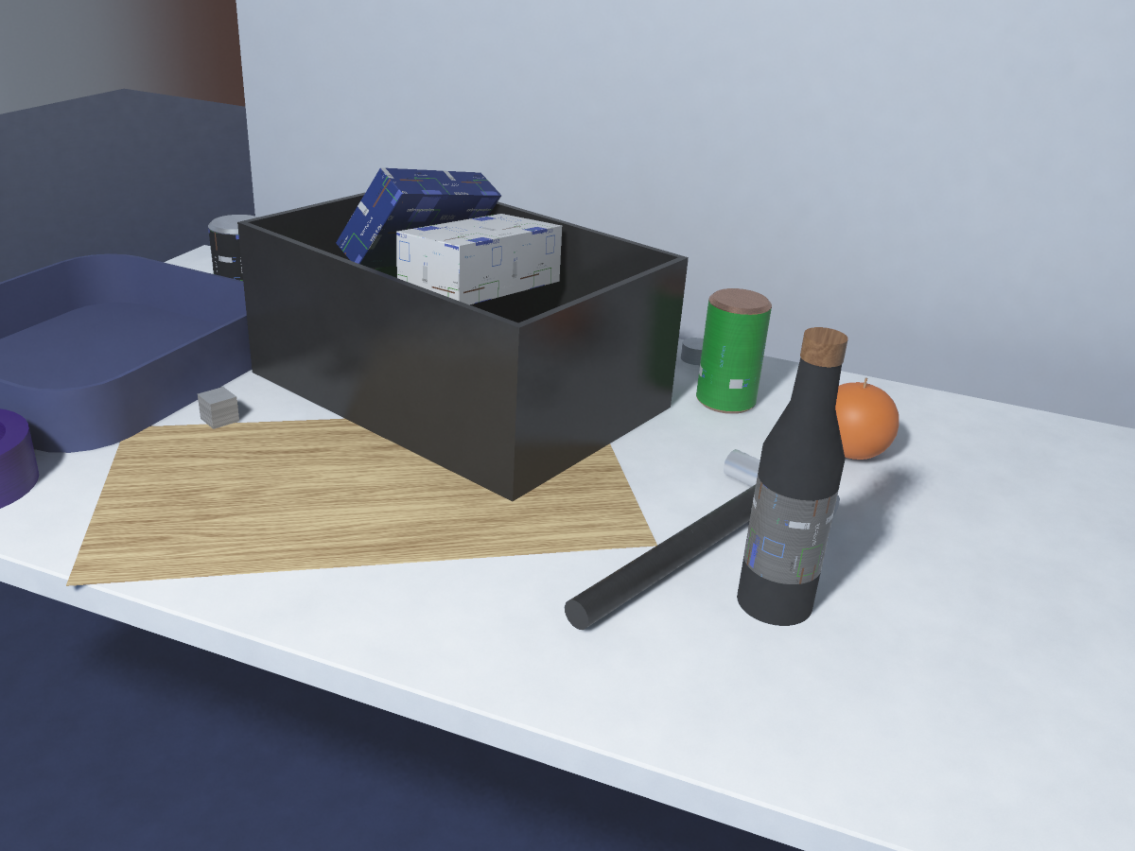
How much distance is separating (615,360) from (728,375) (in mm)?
158

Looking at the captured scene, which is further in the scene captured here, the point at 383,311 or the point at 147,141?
the point at 147,141

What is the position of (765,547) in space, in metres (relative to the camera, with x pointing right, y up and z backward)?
(0.148, -0.092, -0.761)

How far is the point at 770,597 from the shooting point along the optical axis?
30.54 inches

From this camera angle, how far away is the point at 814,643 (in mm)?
770

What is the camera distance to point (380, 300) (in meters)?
0.94

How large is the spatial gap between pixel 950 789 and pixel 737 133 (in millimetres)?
866

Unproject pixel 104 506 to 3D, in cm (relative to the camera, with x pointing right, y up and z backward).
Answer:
(-39.8, -7.0, -87.4)

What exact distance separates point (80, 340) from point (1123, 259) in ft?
3.95

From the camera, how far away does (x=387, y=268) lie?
1.11 m

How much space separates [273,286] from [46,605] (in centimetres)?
133.0

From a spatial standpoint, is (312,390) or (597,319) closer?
(597,319)

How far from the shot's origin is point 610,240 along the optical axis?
106.6 cm

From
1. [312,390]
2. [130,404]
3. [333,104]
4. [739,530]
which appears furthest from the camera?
[333,104]

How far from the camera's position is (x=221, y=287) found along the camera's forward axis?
119.4 centimetres

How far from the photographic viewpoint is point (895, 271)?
127.9cm

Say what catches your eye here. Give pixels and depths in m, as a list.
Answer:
- cube (218, 408): 0.997 m
- bin (110, 338): 1.168 m

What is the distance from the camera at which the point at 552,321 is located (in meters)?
0.87
